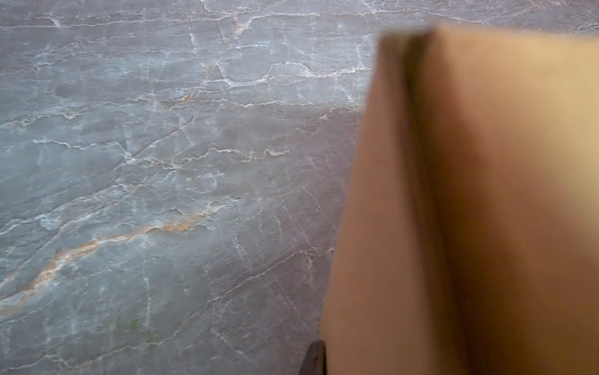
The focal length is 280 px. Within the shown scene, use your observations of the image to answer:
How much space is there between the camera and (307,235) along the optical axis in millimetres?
162

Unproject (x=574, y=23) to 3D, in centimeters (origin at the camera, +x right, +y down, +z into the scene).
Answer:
(28.1, -15.6, 25.9)

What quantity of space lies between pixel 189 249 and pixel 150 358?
4.8cm

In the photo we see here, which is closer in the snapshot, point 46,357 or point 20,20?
point 46,357

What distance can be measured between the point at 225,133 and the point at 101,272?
0.098m

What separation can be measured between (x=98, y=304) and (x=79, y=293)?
0.038 feet

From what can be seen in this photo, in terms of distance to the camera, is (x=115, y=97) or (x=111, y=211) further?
(x=115, y=97)

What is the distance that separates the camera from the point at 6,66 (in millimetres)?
226

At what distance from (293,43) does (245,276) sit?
17.8 centimetres

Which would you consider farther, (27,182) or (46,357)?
(27,182)

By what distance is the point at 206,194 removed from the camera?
0.577 ft

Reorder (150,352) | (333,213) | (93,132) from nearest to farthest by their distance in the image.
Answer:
(150,352)
(333,213)
(93,132)

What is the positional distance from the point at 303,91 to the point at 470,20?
0.186m

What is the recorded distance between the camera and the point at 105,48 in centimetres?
23.6

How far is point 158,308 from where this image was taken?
147 mm

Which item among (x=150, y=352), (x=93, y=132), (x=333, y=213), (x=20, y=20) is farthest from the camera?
(x=20, y=20)

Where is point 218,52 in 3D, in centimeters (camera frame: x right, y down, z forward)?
(-6.1, -9.8, 23.5)

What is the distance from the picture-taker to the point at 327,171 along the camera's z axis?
18.2 cm

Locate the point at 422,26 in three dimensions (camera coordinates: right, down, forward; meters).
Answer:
(0.114, -0.138, 0.252)

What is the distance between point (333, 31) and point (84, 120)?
0.193m

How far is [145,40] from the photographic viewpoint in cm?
24.0

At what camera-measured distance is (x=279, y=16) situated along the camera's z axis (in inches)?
10.12

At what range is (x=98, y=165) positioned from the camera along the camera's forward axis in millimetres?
187
